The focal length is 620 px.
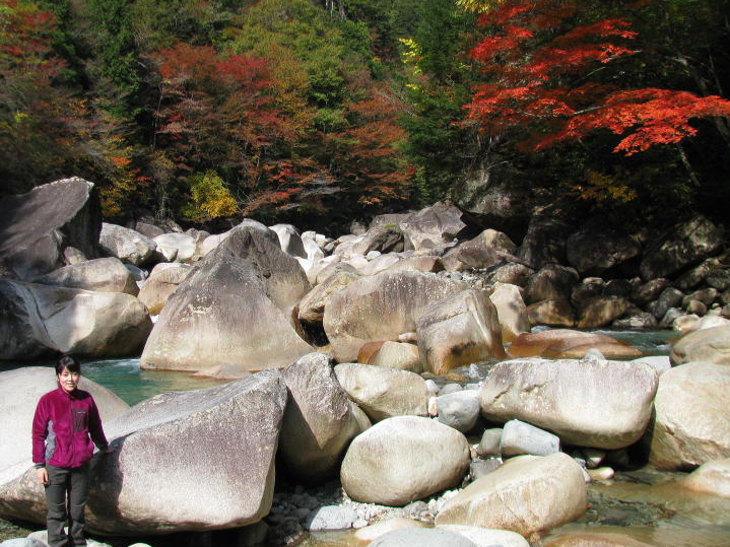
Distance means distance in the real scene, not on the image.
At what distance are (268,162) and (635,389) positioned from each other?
81.3 feet

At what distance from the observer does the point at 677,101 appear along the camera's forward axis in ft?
35.2

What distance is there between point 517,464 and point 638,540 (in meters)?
0.96

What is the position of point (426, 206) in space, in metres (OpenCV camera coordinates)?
(3.37, -3.66, 33.86)

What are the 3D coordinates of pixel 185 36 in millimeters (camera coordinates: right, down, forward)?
(-8643, -11421, 29441)

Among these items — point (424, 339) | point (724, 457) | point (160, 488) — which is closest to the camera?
point (160, 488)

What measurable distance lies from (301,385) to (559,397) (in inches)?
84.5

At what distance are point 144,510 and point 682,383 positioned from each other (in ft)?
14.2

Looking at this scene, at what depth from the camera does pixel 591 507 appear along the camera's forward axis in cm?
446

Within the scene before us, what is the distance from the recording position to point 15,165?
18265 millimetres

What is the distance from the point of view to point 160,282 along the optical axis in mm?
12763

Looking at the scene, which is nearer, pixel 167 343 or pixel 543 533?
pixel 543 533

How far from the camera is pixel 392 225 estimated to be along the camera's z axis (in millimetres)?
26340

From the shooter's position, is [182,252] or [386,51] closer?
[182,252]

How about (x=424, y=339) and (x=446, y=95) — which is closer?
(x=424, y=339)

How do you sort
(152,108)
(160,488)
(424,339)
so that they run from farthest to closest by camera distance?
(152,108) → (424,339) → (160,488)

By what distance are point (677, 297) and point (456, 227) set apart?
13.9 meters

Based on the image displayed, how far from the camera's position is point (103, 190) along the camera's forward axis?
75.2ft

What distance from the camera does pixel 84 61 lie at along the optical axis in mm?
24976

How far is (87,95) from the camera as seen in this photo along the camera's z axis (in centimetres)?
2426

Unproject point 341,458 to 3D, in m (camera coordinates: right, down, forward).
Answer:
(-0.19, 1.49, 5.01)

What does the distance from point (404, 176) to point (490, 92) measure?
17845mm

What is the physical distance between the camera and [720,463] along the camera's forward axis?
15.5ft
